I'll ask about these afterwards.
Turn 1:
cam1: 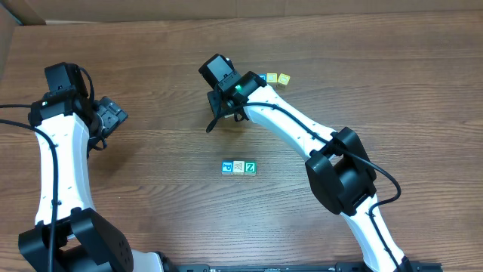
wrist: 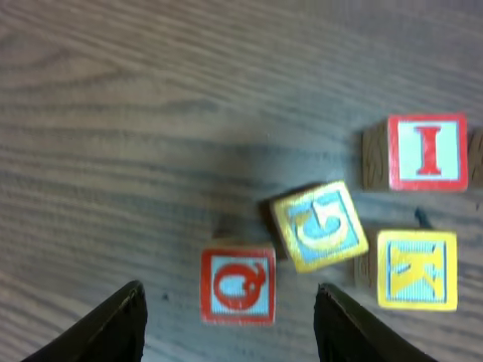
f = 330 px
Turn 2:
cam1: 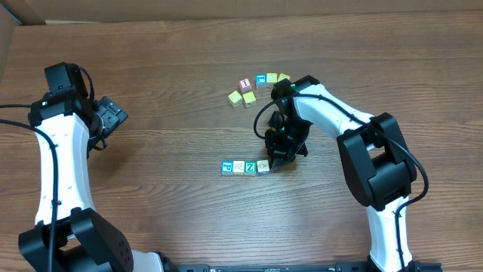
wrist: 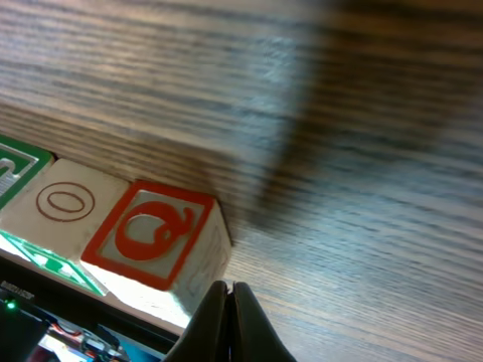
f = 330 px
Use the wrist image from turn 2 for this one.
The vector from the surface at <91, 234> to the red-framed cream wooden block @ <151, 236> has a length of 21 mm.
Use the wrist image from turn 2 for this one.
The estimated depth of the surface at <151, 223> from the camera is 88 mm.
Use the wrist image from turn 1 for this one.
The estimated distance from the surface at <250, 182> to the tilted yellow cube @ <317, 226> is 43 mm.
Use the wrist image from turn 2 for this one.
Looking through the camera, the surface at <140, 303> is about 94 mm away.
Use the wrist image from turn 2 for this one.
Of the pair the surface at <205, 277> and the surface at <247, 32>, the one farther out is the surface at <205, 277>.
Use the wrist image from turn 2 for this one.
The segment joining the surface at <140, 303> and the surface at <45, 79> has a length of 66 mm.
